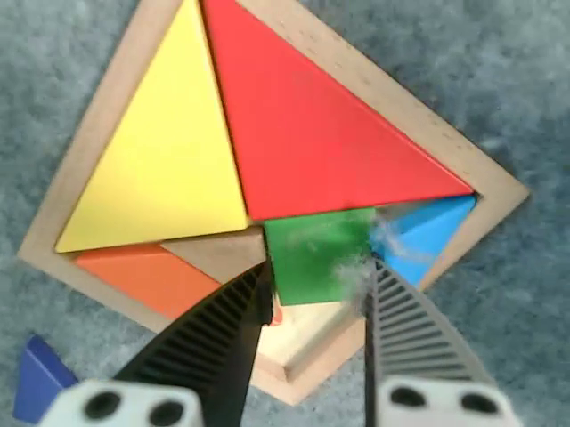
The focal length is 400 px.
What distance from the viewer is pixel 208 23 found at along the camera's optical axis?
10.5cm

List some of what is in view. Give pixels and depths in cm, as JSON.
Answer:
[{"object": "green square", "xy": [316, 250], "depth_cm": 13.1}, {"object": "light blue triangle", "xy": [427, 235], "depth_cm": 12.2}, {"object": "square wooden tray", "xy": [401, 99], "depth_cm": 11.1}, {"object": "orange triangle", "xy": [143, 271], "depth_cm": 14.1}, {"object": "red triangle", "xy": [312, 124], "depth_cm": 11.4}, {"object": "yellow triangle", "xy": [170, 160], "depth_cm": 12.1}]

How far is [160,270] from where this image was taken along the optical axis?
14.0cm

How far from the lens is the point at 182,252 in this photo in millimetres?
136

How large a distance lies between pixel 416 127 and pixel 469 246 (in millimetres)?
44

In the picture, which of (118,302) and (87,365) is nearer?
(118,302)

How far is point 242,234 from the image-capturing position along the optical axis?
13.2 centimetres

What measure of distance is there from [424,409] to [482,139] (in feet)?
0.278

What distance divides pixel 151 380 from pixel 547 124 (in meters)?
0.126

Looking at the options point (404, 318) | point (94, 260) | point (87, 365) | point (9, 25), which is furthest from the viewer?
point (87, 365)

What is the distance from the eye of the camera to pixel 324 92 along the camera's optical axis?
110 millimetres

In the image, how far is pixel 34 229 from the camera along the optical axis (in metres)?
0.137

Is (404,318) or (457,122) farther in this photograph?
(457,122)

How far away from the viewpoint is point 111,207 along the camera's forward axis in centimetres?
13.0

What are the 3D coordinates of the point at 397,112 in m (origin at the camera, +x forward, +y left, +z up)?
(0.112, -0.032, 0.028)

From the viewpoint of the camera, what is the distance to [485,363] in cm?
15.9

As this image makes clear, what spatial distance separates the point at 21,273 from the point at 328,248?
11.9 centimetres

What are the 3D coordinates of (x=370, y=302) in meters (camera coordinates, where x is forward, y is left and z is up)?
(0.105, -0.022, -0.023)
